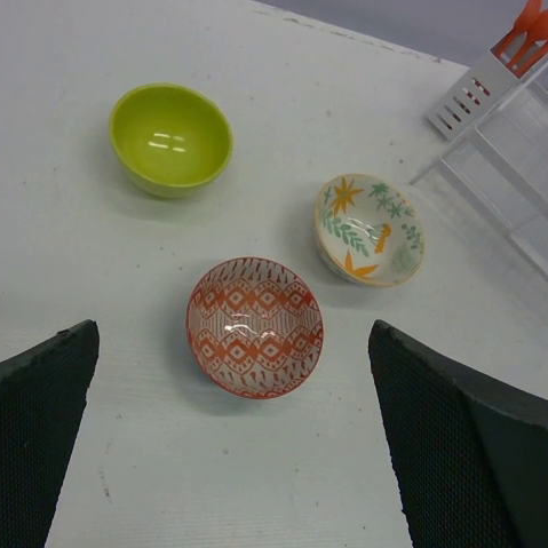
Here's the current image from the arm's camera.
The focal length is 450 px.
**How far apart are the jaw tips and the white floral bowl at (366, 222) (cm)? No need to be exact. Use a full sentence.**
The Euclidean distance from the gripper fingertips to the white floral bowl at (366, 222) is 37cm.

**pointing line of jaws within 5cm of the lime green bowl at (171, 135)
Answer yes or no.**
No.

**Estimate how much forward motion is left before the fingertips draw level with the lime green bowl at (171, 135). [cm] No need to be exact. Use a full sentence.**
In the gripper's forward direction, the gap from the tips to the lime green bowl at (171, 135) measures 32cm.

